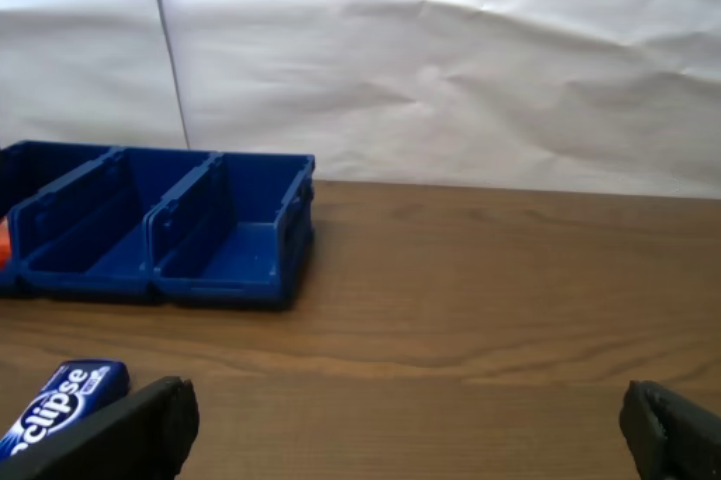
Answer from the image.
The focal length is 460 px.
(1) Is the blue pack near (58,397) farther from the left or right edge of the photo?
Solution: right
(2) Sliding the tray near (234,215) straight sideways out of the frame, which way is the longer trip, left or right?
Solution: right
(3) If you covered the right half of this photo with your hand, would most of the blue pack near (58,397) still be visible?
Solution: yes
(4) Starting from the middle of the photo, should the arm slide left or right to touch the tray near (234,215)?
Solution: left
